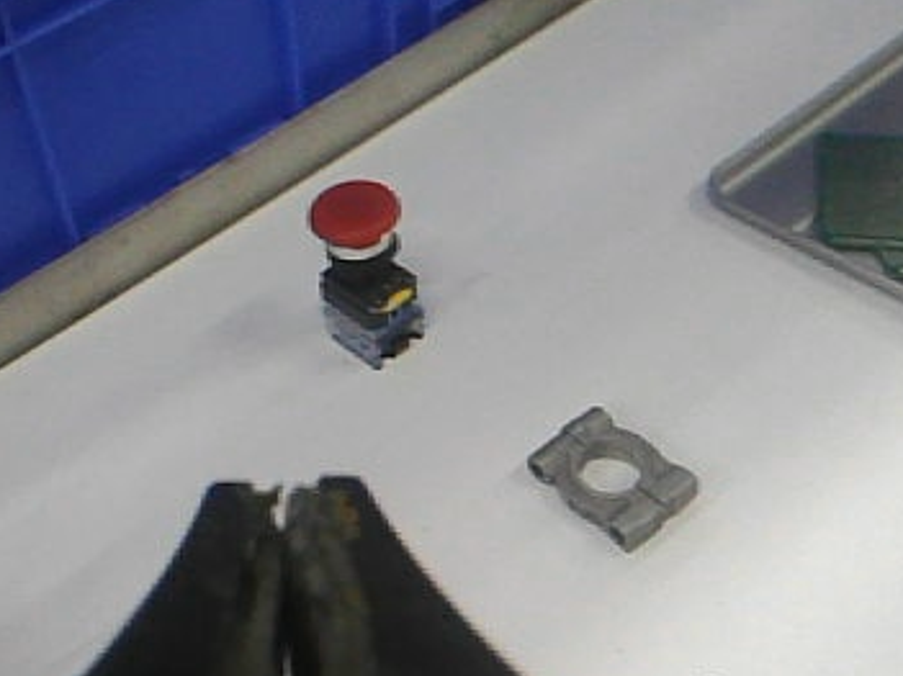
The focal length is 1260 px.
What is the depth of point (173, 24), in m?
0.547
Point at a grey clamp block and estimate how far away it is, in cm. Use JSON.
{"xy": [634, 512], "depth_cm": 46.2}
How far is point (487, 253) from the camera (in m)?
0.592
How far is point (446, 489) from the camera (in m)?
0.497
